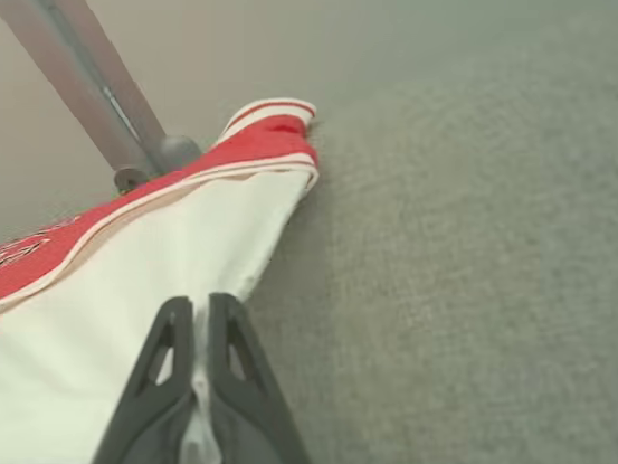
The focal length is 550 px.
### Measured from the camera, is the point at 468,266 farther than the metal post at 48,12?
no

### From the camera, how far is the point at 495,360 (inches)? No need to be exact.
About 5 inches.

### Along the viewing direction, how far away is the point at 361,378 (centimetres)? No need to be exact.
The camera is 14 centimetres from the point at 361,378.

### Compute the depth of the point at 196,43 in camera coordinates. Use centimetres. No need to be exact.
Estimated at 49 centimetres.

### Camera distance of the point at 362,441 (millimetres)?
About 128 millimetres from the camera.

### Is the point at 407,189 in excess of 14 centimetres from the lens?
yes

